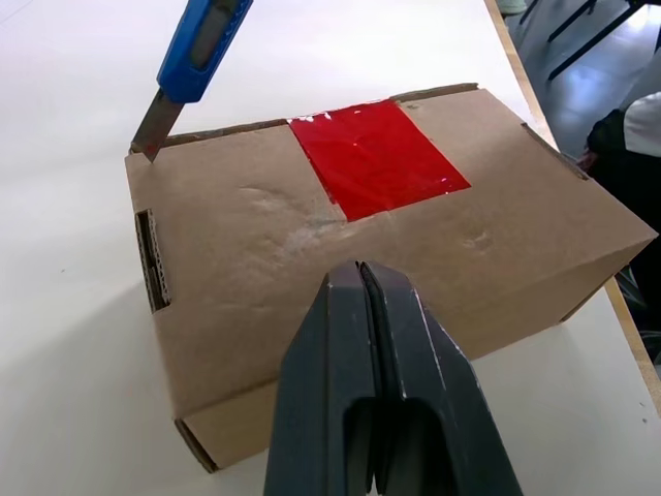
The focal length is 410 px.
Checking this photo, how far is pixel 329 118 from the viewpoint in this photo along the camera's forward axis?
0.157 meters

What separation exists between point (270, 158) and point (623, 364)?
174mm

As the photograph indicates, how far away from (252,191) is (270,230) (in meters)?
0.018

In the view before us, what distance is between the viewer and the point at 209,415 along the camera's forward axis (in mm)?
89

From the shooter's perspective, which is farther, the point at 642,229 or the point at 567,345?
the point at 567,345

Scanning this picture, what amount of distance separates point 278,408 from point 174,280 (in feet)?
0.205

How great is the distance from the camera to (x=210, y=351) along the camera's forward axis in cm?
9.4

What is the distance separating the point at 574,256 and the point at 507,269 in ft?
0.073

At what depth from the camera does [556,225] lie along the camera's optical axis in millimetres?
127

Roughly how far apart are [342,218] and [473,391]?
0.072 meters

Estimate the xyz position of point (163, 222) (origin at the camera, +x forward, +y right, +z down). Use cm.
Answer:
(12.0, -4.9, -0.8)

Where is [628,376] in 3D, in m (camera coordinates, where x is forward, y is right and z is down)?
(0.173, 0.128, 0.055)

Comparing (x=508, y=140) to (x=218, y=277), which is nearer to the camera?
(x=218, y=277)

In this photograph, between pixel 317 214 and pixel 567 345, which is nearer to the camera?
pixel 317 214

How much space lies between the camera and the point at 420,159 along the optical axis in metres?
0.145

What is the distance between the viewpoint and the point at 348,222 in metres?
0.122

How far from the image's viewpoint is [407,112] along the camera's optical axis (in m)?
0.165

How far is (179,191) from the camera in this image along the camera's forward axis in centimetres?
12.8

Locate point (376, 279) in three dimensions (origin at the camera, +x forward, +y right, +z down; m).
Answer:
(0.078, 0.009, 0.006)

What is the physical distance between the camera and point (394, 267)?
0.369ft

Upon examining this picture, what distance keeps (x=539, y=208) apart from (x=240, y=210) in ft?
0.315
